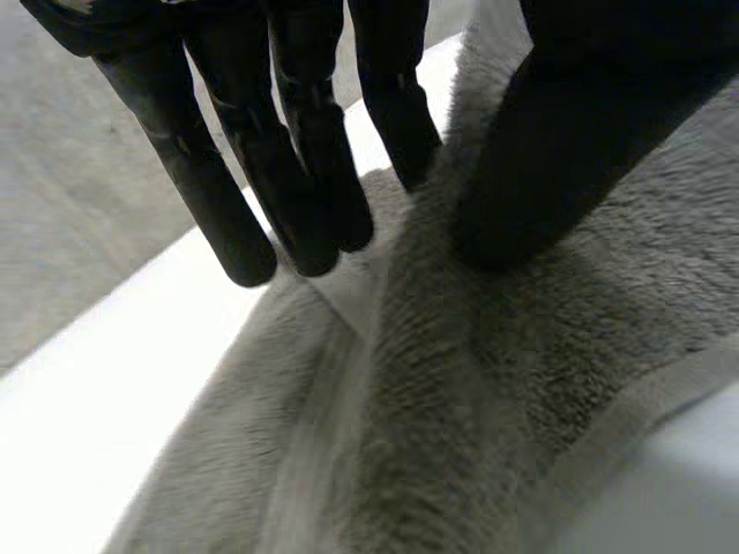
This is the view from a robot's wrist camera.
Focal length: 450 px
How far does pixel (22,174) lie from the point of view of this shot?
=> Roughly 50.8 cm.
How far does pixel (60,330) lie from the point of view of this shot?
=> Roughly 53.9 cm.
How far does pixel (45,174) lie from the point of view of this shot?
=> Roughly 52.1 cm.
How far does pixel (73,65) lie from the point of view of this shot?
=> Roughly 52.9 cm.
How far does pixel (65,67) lie from the point of view of this shot?
=> Roughly 52.4 cm.
How far does pixel (128,233) lie from the point of view of this shot?
=> Roughly 57.7 cm.
